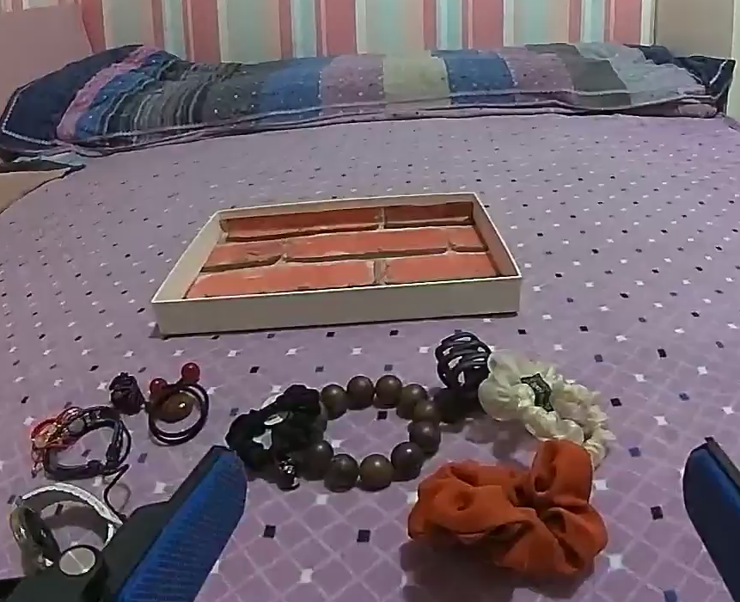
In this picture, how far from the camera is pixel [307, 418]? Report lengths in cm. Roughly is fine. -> 31 centimeters
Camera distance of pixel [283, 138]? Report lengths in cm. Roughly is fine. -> 120 centimeters
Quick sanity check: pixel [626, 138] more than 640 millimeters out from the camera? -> yes
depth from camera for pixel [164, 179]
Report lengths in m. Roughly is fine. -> 1.00 meters
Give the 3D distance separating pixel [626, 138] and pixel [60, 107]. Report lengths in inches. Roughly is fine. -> 64 inches
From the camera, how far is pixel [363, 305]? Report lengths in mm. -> 452 millimeters
